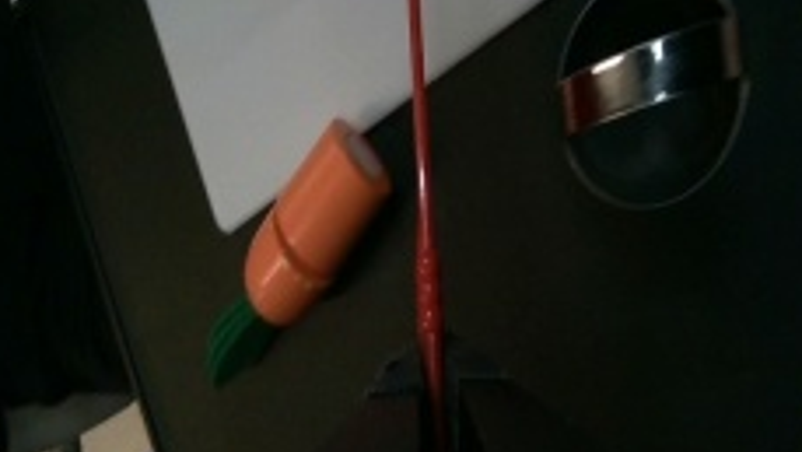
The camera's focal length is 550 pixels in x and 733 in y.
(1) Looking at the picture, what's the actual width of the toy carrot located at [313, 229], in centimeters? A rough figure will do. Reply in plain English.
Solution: 4 centimeters wide.
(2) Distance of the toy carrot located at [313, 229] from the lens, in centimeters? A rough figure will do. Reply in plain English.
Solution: 23 centimeters.
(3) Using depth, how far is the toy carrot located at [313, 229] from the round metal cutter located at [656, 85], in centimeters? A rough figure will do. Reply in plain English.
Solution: They're about 14 centimeters apart.
